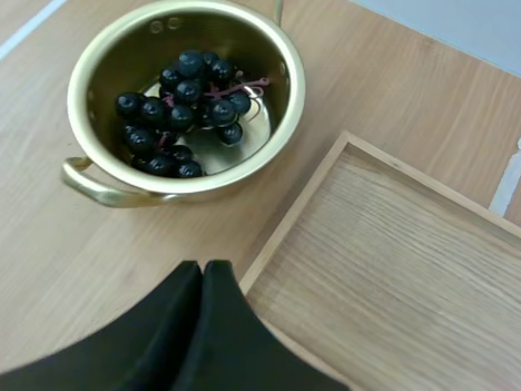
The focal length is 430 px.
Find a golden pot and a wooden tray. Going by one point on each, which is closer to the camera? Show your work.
Golden pot: pixel (123, 60), depth: about 33.1 cm
Wooden tray: pixel (452, 319), depth: about 28.7 cm
Comparison: 28.7 < 33.1
Answer: wooden tray
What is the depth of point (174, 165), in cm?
30.0
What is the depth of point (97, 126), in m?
0.300
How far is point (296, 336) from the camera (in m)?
0.285
